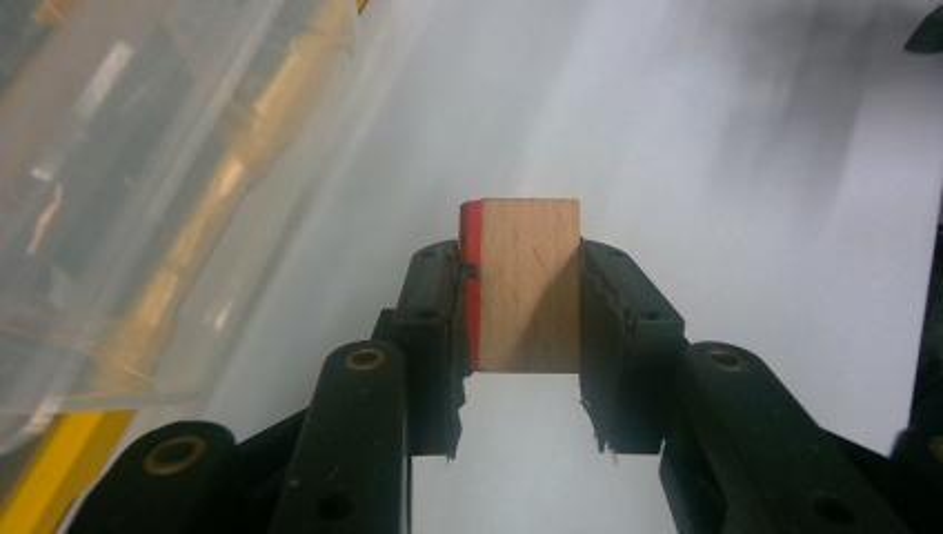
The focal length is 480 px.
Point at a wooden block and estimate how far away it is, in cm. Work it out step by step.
Position in the image: (528, 337)
Edges: (527, 370), (530, 201)
Apparent span = sqrt((530 - 527)^2 + (370 - 201)^2) = 169 px
Physical span: about 3.0 cm
Distance = focal length * physical span / apparent span = 480 * 3.0 / 169 = 8.5 cm
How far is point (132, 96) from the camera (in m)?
0.169
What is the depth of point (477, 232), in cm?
8.7
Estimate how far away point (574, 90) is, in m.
0.287
